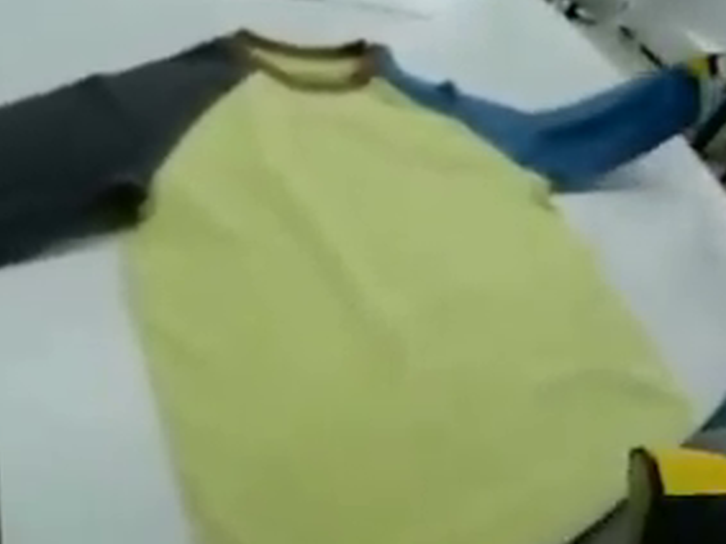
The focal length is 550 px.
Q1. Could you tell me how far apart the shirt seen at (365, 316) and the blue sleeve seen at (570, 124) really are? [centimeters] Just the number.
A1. 35.8

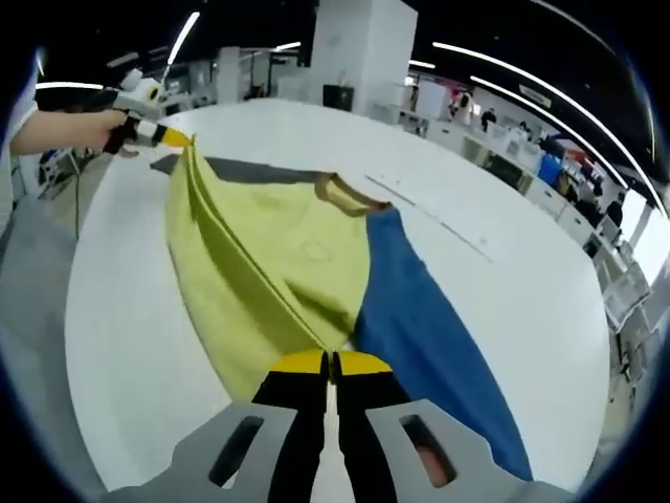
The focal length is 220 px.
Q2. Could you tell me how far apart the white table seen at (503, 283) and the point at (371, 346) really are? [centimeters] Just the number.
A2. 23.8

